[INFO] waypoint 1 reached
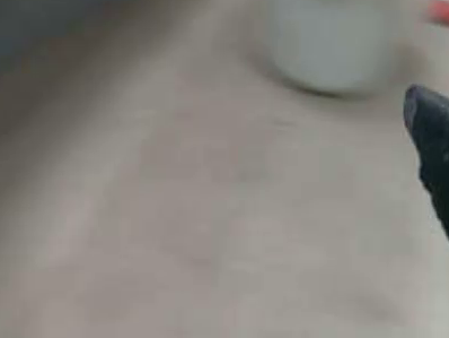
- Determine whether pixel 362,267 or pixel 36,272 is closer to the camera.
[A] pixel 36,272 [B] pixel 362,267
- [A]
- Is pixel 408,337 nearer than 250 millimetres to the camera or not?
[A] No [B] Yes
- [A]
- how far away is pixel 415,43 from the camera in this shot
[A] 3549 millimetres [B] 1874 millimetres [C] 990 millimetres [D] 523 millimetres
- [C]
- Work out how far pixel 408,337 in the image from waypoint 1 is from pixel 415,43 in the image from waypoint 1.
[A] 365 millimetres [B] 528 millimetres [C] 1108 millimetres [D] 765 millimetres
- [B]
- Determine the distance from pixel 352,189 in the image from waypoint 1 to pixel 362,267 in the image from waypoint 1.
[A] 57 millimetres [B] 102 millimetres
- [B]
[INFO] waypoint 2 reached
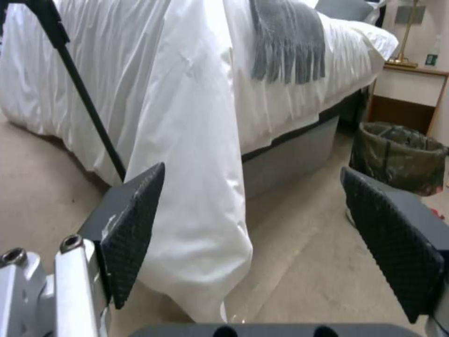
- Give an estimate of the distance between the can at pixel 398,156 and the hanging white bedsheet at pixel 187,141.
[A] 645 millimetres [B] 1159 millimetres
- [A]
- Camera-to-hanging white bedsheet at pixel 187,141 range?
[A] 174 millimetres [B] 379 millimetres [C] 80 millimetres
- [B]
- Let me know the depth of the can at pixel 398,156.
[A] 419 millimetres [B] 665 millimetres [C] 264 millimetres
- [B]
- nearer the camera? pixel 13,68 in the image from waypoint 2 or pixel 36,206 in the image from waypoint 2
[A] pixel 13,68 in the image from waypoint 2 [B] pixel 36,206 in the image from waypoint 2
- [B]
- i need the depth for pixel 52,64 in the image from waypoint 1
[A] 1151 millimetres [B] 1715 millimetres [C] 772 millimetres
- [C]
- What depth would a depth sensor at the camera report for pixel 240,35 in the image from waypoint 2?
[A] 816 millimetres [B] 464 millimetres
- [B]
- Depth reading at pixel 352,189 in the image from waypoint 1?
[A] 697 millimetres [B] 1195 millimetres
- [A]
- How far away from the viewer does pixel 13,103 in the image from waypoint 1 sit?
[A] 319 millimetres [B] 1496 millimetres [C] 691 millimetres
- [C]
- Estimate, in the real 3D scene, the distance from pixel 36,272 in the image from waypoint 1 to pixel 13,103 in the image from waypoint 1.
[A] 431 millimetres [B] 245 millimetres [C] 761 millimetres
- [B]
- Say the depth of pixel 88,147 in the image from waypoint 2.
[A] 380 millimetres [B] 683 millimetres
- [B]
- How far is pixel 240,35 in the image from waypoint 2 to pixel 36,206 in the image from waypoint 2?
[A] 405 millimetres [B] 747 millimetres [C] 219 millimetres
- [B]
